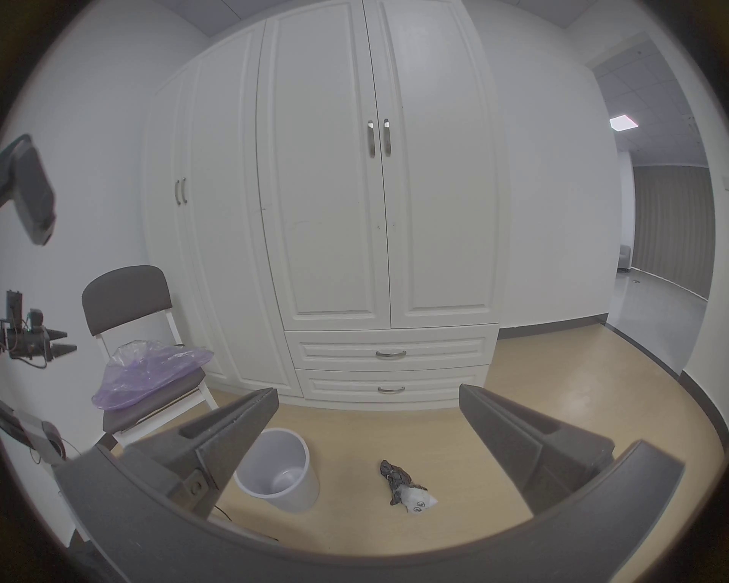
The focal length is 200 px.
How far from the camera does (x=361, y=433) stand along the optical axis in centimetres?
71.9

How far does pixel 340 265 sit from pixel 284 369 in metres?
0.521

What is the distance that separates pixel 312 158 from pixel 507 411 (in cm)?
66.6

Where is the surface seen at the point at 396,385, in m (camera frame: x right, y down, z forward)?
(0.134, 0.378, 0.745)

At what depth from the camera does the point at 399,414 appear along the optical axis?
79.5 centimetres

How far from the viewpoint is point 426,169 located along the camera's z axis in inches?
19.38

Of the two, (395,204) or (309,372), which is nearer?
(395,204)

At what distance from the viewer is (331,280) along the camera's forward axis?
0.629 metres

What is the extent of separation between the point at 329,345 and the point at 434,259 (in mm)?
472

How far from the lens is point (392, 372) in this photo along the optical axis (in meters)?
0.723

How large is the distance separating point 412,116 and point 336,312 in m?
0.659

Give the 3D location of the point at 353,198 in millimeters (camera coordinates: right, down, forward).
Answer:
(-28, -272, 540)

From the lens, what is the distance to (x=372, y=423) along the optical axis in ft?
2.512

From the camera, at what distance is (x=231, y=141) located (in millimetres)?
497

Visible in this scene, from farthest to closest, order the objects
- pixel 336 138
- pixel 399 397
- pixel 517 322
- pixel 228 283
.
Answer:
pixel 517 322 > pixel 399 397 > pixel 228 283 > pixel 336 138

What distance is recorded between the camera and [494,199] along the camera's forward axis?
493mm

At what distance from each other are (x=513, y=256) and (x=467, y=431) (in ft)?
3.339

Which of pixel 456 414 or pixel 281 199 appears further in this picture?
pixel 456 414

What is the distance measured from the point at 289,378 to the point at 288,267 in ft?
1.652

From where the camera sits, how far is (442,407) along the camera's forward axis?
773mm

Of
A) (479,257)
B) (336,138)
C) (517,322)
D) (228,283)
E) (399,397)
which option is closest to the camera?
(336,138)

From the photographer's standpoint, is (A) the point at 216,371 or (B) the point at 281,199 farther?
(A) the point at 216,371

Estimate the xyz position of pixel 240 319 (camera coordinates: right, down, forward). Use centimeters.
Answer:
(-50.2, 11.1, 72.1)
